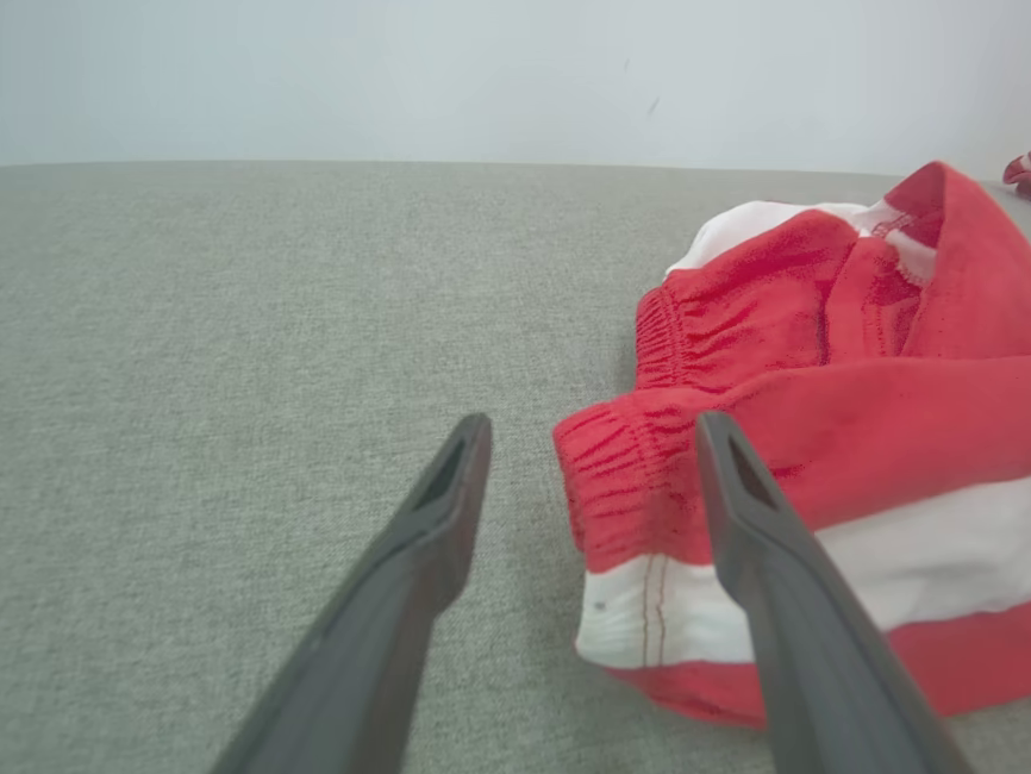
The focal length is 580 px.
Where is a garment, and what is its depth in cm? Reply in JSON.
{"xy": [918, 461], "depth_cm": 13.3}
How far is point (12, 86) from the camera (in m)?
0.417
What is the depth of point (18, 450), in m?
0.166
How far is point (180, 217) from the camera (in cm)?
27.2
